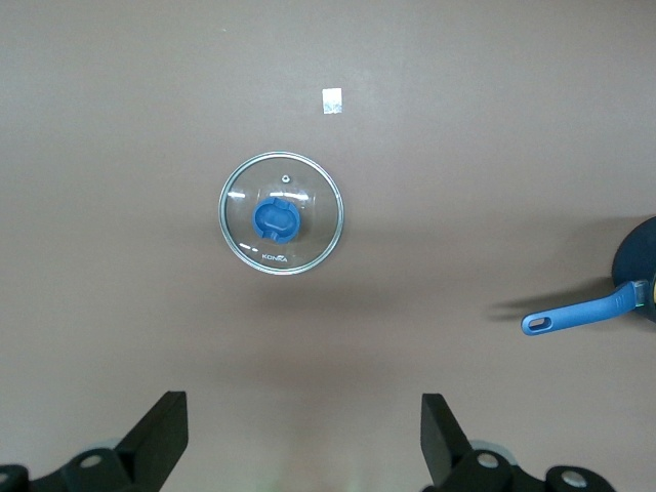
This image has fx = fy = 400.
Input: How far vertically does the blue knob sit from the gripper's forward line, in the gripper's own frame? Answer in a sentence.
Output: I'd say 7.1 cm up.
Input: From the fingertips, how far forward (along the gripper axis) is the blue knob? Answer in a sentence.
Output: It's 35.7 cm.
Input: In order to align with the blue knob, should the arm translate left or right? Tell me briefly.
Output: Left for the blue knob.
